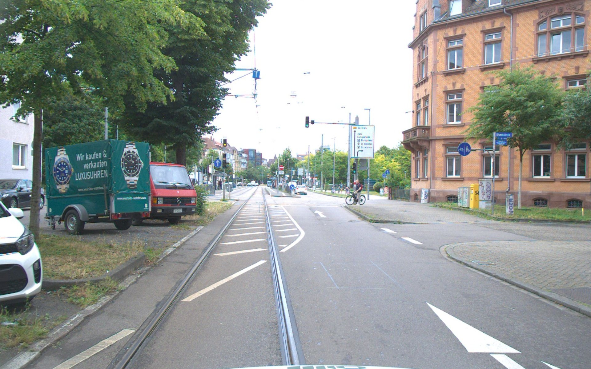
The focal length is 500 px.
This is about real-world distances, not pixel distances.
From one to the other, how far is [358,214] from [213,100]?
9782 millimetres

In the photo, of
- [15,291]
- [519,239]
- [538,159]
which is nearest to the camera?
[15,291]

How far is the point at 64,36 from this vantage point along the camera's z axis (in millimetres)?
7702

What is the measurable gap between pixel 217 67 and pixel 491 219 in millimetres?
12752

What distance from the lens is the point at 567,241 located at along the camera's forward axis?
1446 cm

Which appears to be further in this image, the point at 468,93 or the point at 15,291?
the point at 468,93

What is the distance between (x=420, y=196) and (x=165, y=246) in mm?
30867

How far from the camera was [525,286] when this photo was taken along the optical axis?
7894 millimetres

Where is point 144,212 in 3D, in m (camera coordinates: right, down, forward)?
(-4.18, 0.78, 13.36)

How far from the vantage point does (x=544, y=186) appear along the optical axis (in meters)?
31.8

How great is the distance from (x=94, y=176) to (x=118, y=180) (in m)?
0.65

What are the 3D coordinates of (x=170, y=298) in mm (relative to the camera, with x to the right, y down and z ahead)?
(-1728, 1478, 6612)

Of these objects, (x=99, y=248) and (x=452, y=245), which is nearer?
(x=99, y=248)

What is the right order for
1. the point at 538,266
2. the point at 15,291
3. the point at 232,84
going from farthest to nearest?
the point at 232,84, the point at 538,266, the point at 15,291

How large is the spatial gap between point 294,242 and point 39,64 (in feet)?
23.9

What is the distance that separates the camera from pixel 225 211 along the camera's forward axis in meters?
24.8

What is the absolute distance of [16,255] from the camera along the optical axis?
209 inches

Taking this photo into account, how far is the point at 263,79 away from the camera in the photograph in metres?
20.9

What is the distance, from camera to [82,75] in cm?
909

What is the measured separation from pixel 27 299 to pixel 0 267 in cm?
69

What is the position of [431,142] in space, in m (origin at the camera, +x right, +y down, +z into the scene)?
(9.81, -2.81, 37.14)

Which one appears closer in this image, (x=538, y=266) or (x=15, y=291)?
(x=15, y=291)

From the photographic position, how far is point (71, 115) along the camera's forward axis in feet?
172
